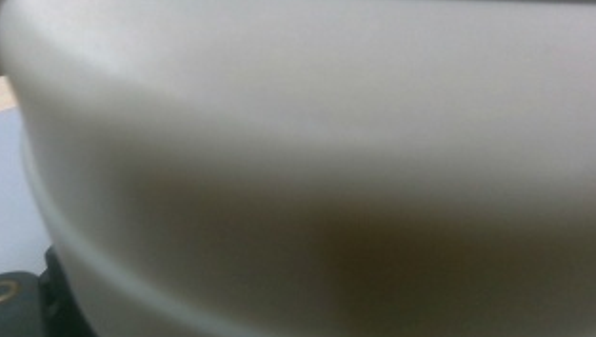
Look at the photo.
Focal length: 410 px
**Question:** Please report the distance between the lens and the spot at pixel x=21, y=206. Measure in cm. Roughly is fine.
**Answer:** 17 cm

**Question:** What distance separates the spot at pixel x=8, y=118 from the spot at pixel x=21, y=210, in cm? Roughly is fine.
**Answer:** 8 cm

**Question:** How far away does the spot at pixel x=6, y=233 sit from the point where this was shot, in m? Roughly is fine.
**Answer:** 0.16 m

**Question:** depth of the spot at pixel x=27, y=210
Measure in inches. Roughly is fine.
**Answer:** 7 in

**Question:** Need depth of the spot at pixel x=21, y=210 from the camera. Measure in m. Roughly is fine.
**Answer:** 0.17 m

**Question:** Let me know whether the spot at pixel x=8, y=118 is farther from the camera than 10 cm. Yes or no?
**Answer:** yes

